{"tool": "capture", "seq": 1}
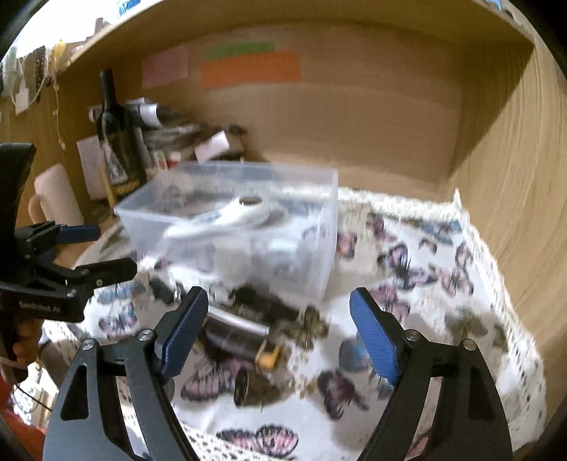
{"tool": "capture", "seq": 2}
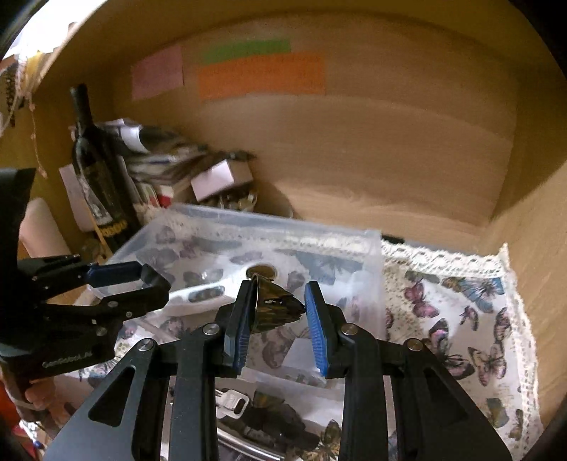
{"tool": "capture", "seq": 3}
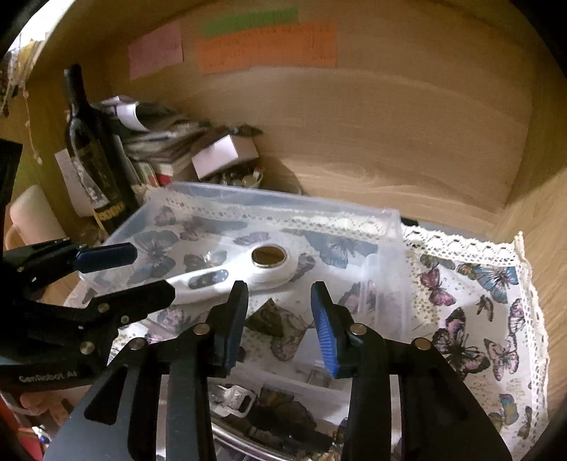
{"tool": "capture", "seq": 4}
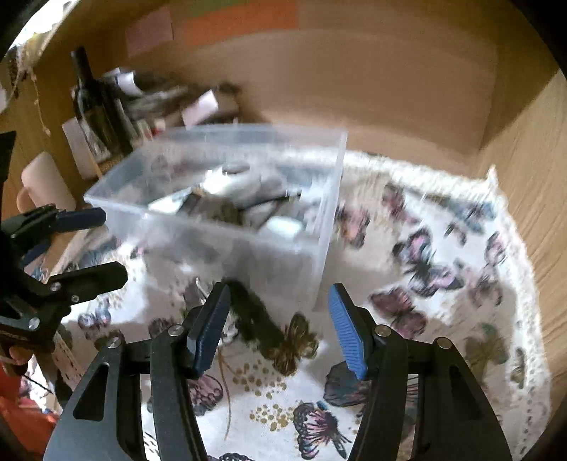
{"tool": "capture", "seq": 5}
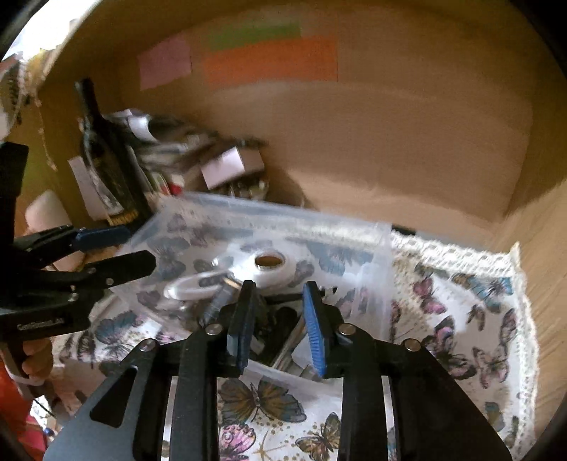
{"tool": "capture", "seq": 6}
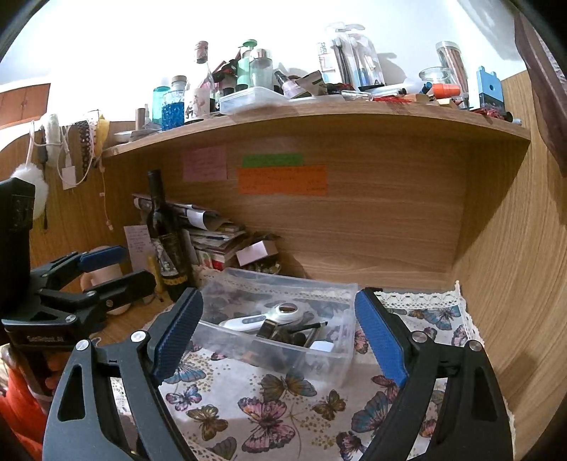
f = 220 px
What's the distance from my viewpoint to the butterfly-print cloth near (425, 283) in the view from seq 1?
211 millimetres.

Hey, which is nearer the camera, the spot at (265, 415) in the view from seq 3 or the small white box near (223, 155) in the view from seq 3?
The spot at (265, 415) in the view from seq 3.

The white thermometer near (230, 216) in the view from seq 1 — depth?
278 millimetres.

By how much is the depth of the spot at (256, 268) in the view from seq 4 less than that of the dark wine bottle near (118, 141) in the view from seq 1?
130 millimetres.

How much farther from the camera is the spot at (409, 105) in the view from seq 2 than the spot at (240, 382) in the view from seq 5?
55 millimetres.

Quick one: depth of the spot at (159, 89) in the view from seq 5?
307 millimetres.

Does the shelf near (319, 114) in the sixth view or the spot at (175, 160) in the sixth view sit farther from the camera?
The spot at (175, 160) in the sixth view.

